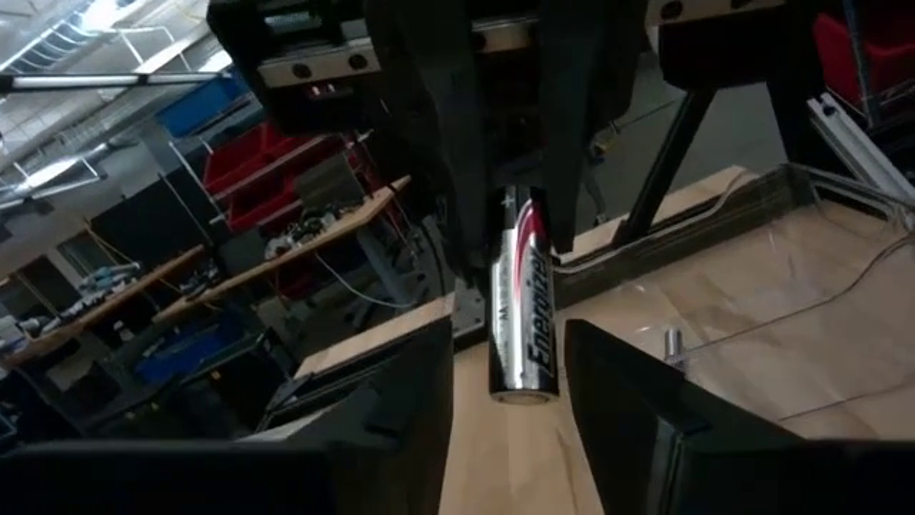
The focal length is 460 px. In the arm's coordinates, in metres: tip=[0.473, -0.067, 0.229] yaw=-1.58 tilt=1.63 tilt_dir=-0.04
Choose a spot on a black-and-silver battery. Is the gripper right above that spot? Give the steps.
Black-and-silver battery: at (522, 335)
Where the gripper would land: below the image
Offset right in the image ≈ 0.005 m
Offset up in the image ≈ -0.013 m (as if seen from straight overhead; perspective puts the point's pixel above the landing spot)
Image right, in the arm's axes = (cos(yaw), sin(yaw)) = (cos(-1.58), sin(-1.58)) = (-0.009, -1.000)
Image up, in the arm's axes = (-sin(yaw), cos(yaw)) = (1.000, -0.009)
Move = offset right × image right + offset up × image up = 0.005 × (-0.009, -1.000) + (-0.013) × (1.000, -0.009) = (-0.013, -0.005) m
Goal = tip + move = (0.473, -0.067) + (-0.013, -0.005) = (0.460, -0.072) m
Length of the move = √((-0.013)² + (-0.005)²) = 0.014 m
Lined up (within 0.02 m)? 0.014 < 0.02, so yes
